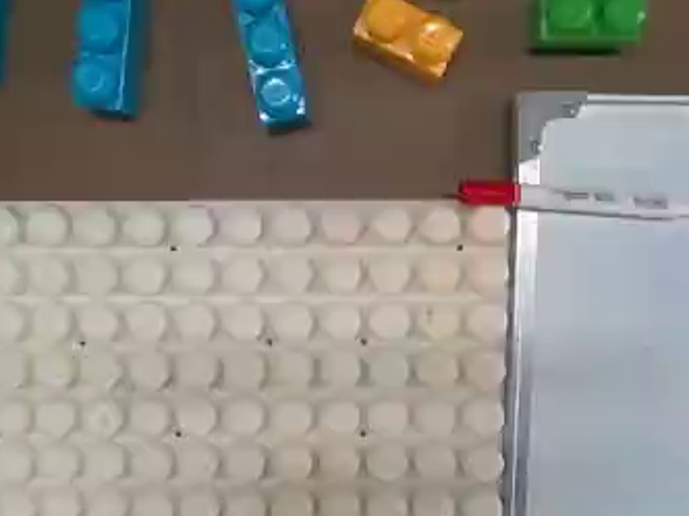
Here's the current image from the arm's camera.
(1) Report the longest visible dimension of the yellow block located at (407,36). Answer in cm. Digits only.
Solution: 6.0
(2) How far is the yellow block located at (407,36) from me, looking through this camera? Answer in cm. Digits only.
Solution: 48.7
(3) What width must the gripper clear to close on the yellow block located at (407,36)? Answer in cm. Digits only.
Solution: 3.4
